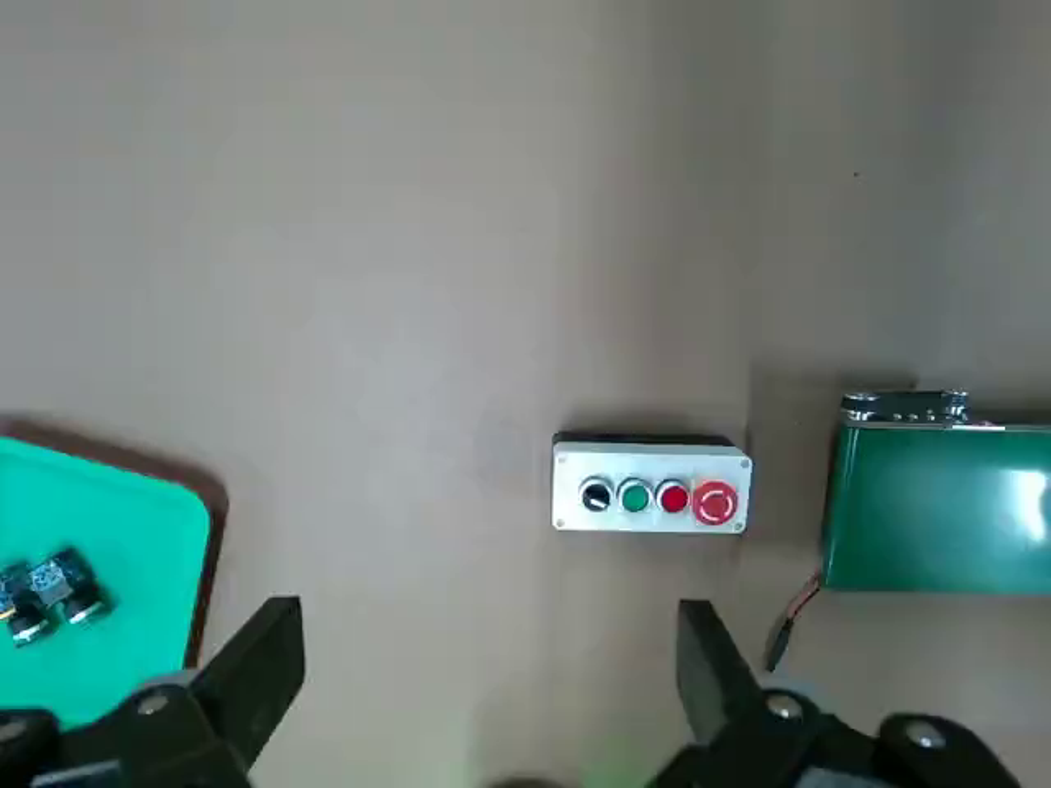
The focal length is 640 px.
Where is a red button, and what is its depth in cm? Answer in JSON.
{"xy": [713, 499], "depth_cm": 53.6}
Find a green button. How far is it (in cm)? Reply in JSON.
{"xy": [636, 496], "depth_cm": 54.4}
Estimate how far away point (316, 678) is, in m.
0.671
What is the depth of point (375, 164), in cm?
56.1
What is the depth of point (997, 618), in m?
0.646
